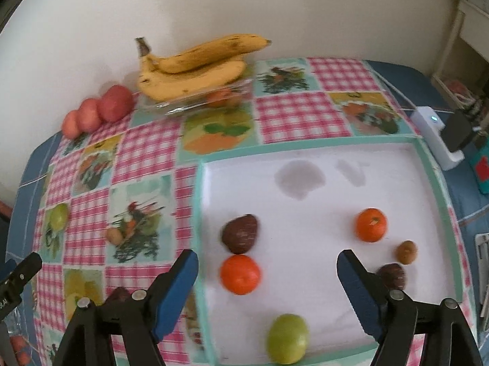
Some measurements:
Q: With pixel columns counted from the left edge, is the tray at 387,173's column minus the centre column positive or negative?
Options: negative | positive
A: positive
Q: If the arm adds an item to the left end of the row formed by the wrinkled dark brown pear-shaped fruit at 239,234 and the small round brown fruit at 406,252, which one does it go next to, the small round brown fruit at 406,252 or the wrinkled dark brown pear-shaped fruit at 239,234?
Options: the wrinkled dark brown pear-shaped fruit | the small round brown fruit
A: the wrinkled dark brown pear-shaped fruit
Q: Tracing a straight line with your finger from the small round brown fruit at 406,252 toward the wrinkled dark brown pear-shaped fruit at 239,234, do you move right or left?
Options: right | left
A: left
